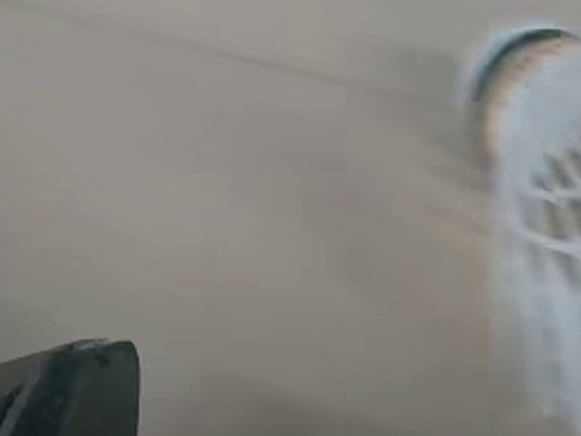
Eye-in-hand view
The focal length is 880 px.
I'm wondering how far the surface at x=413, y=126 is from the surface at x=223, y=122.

About 37 mm

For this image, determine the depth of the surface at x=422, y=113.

About 176 mm

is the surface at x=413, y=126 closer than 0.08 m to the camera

No

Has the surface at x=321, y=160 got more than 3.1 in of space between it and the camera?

Yes

